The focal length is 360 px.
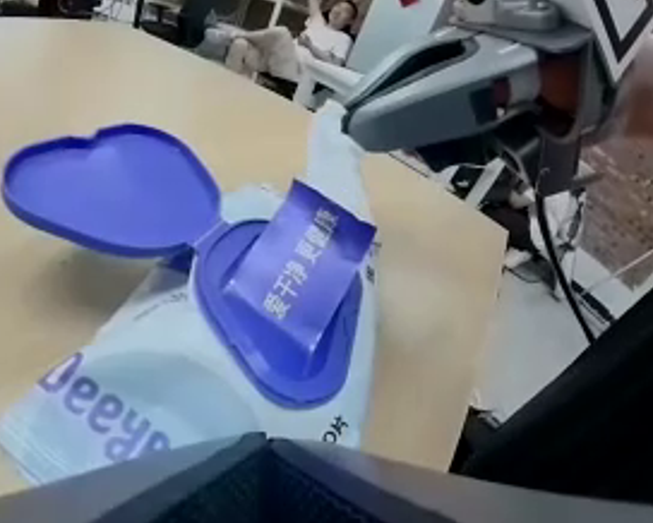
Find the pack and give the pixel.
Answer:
[109,418]

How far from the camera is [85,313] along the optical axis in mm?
149

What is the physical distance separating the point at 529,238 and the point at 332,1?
2.634 m

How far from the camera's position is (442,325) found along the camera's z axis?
0.896 ft

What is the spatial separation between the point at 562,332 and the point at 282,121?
9.137 feet

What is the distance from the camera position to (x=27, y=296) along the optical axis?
0.454 feet

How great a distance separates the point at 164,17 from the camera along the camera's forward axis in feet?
11.084

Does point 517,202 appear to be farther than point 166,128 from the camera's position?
Yes

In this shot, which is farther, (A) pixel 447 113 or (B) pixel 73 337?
(A) pixel 447 113

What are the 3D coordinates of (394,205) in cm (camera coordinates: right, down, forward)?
(8.0, -6.5, 42.2)

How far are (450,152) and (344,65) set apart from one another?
317.7 cm

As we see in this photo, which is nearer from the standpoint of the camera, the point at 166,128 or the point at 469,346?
the point at 469,346

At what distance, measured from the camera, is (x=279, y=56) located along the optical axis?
102.68 inches

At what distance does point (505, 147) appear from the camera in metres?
0.213

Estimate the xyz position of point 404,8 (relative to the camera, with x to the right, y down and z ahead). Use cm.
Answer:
(67.7, -198.6, 254.2)

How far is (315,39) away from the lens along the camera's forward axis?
2940 mm

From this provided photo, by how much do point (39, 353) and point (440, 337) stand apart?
0.247 m

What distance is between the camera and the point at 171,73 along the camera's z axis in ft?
1.709
